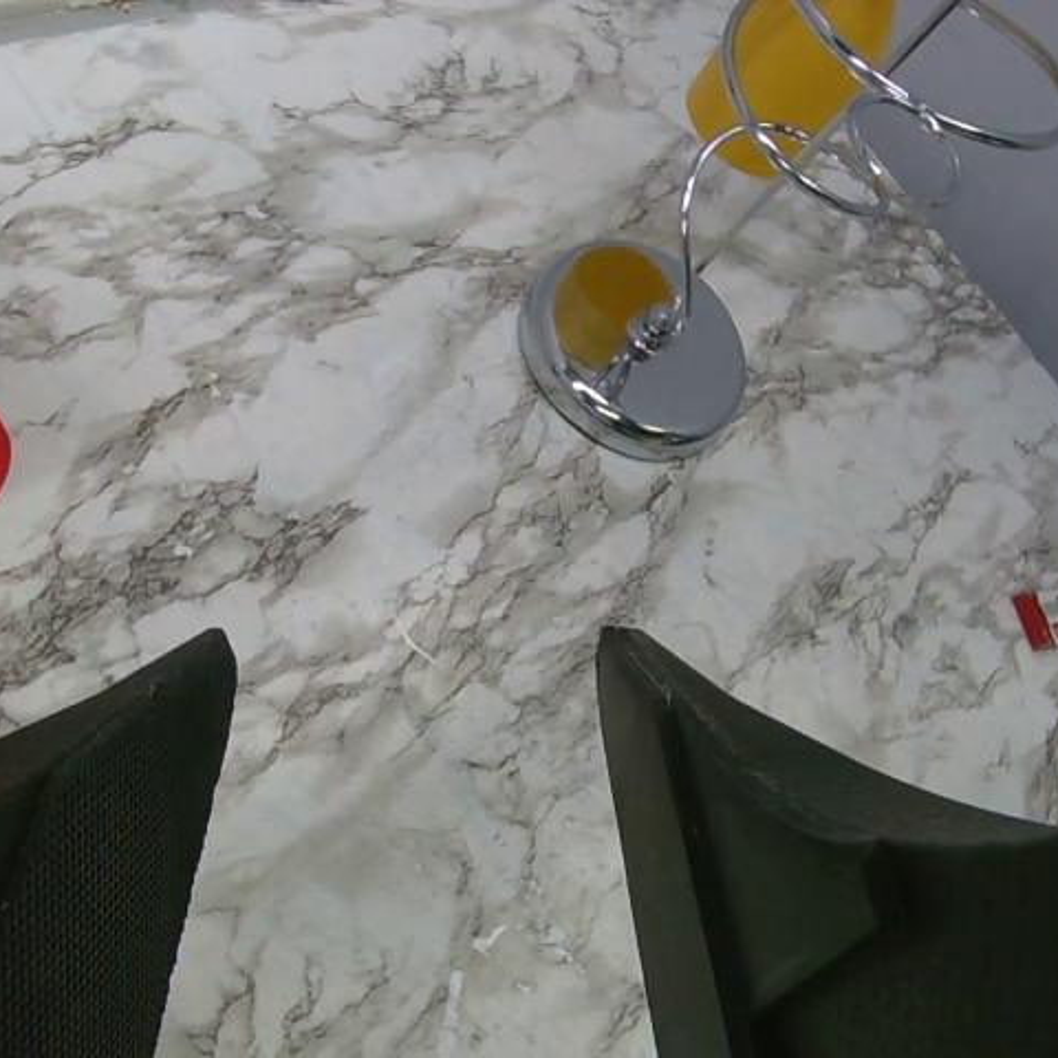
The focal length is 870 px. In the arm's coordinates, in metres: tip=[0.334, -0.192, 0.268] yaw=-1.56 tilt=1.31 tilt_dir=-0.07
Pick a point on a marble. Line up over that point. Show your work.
Marble: at (261, 230)
Spot straight below the gripper: (255, 818)
Error right in the image ≈ -0.028 m
Error up in the image ≈ 0.309 m
Image right, in the arm's axes = (cos(yaw), sin(yaw)) = (cos(-1.56), sin(-1.56)) = (0.011, -1.000)
Image up, in the arm's axes = (-sin(yaw), cos(yaw)) = (1.000, 0.011)
Move = error right · image right + error up · image up = -0.028 · (0.011, -1.000) + 0.309 · (1.000, 0.011) = (0.309, 0.031) m
Target = tip + move = (0.334, -0.192) + (0.309, 0.031) = (0.643, -0.161) m
Distance to move = √(0.309² + 0.031²) = 0.311 m
Lined up before the move (within 0.02 m)? 0.311 ≥ 0.02, so no
